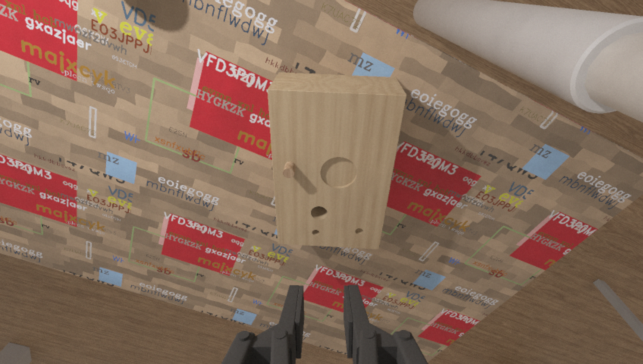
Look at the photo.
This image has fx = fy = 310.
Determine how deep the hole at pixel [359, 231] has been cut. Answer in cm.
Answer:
0.5
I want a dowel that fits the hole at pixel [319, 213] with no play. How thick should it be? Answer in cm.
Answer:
2.0
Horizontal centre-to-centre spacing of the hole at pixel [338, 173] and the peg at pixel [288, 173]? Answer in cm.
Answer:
5.1
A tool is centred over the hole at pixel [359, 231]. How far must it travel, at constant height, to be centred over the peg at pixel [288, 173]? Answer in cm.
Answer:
11.7
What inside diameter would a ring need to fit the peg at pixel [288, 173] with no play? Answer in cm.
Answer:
1.2
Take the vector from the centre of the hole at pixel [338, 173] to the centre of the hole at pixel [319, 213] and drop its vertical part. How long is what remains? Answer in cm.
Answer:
5.8
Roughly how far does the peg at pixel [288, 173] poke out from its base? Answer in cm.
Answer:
1.4
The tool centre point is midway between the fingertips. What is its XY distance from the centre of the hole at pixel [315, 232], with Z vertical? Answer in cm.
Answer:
10.7
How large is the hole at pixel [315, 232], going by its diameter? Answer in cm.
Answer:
0.9
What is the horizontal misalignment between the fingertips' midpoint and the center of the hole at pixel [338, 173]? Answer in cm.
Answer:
2.3
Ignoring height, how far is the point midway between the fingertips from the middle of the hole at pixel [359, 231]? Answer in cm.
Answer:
10.8
